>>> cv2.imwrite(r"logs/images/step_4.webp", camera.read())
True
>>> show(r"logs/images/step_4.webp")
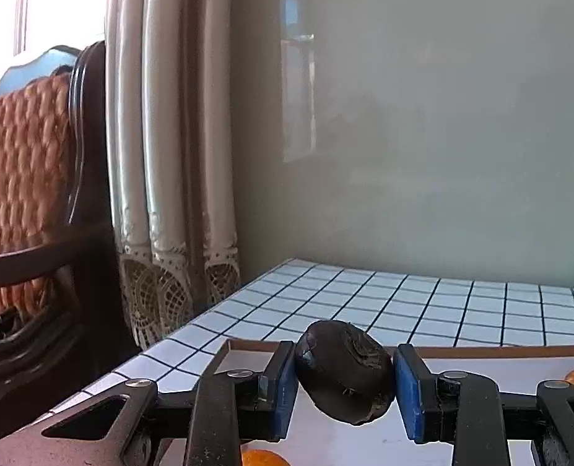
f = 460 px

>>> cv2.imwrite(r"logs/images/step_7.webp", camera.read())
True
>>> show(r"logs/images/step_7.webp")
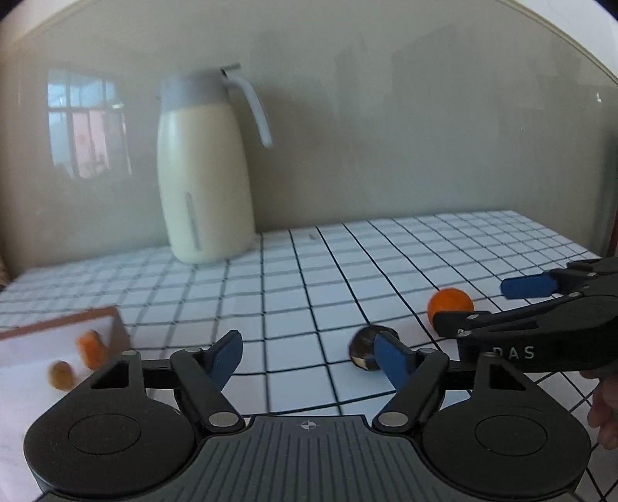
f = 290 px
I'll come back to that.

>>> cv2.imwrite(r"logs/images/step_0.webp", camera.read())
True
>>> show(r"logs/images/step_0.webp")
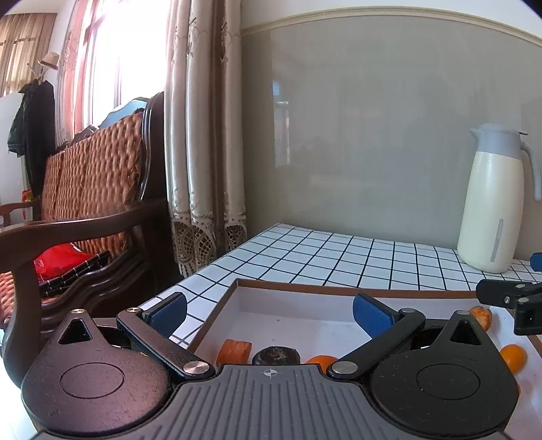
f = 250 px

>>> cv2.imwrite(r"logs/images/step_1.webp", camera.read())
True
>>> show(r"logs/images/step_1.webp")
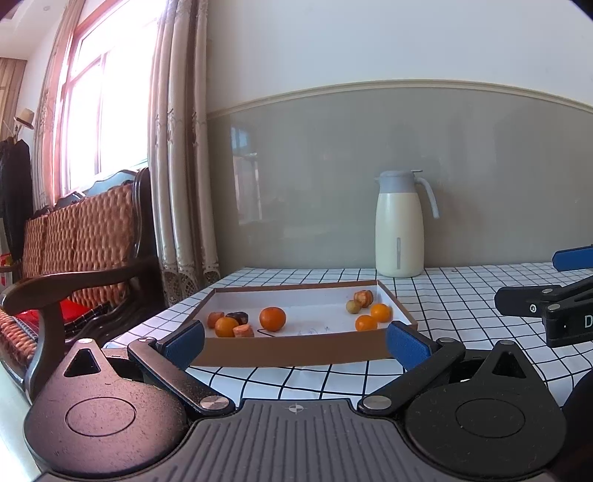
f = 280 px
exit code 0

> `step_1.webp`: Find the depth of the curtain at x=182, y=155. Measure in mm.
It's roughly 782 mm from the lens.
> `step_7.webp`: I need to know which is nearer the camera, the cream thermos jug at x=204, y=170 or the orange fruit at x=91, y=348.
Looks like the orange fruit.
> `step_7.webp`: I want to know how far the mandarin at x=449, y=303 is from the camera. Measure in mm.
That's 218 mm.
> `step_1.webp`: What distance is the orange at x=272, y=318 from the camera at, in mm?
427 mm or so.
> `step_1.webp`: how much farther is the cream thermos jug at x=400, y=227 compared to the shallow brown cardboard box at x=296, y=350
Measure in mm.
My estimate is 312 mm.
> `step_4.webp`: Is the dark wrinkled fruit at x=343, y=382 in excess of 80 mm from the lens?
Yep
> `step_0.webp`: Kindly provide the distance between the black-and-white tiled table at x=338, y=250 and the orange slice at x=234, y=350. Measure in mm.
That's roughly 321 mm.
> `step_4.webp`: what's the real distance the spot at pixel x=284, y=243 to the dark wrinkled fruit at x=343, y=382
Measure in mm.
Somewhere around 629 mm.
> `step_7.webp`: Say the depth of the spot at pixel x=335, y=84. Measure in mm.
It's roughly 412 mm from the lens.
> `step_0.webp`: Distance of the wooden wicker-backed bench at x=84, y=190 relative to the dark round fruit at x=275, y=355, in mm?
Somewhere around 1040 mm.
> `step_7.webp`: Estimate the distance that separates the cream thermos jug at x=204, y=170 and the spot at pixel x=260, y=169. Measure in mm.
Estimated: 139 mm.
